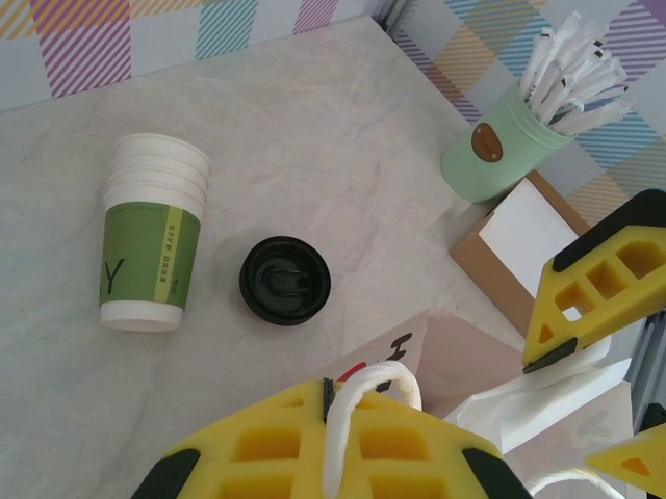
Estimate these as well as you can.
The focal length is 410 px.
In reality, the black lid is 8.6 centimeters wide.
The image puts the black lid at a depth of 41.8 centimeters.
